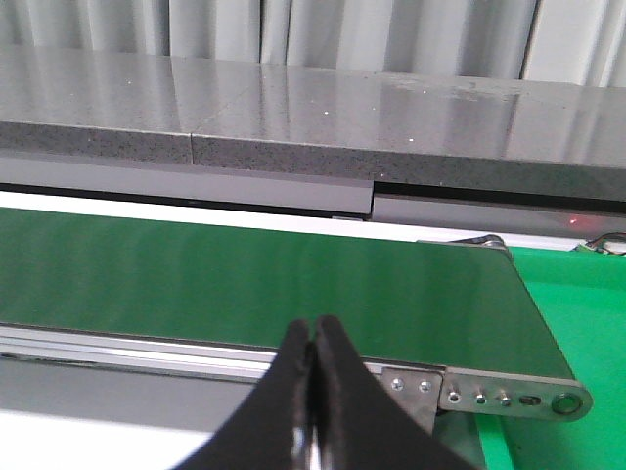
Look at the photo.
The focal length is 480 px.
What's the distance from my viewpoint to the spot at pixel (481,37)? 105.9 cm
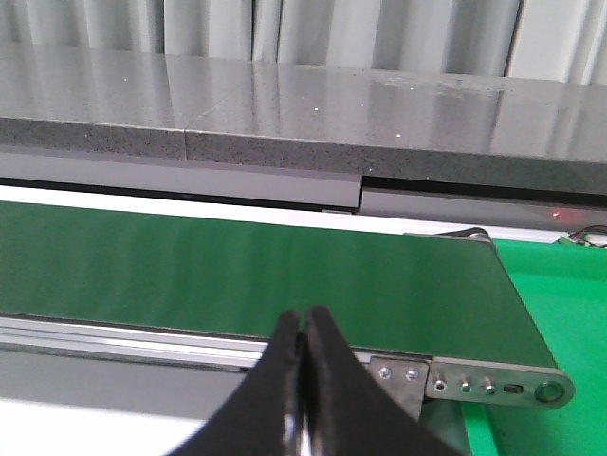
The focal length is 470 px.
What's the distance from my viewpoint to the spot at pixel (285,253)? 36.8 cm
